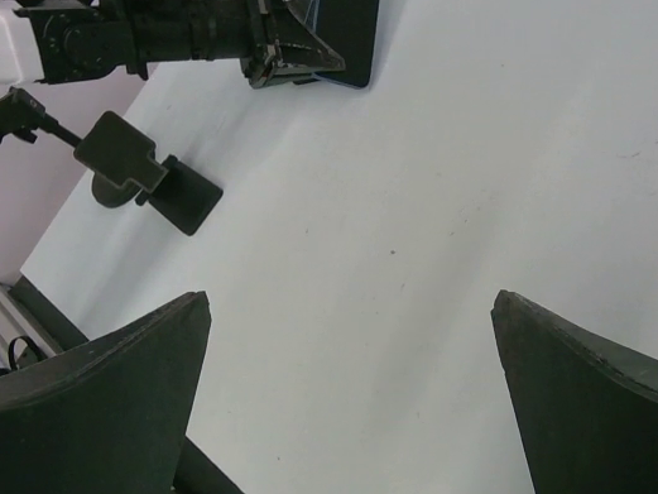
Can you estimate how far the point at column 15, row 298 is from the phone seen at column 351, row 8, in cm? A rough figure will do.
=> Approximately 64cm
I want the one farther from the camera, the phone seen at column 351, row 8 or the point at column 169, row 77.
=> The point at column 169, row 77
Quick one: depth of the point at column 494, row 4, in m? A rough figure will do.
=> Approximately 0.52m
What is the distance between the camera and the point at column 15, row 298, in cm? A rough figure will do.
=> Approximately 77cm
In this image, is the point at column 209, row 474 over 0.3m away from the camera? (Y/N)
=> Y
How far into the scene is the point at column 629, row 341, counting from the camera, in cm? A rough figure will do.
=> Approximately 33cm
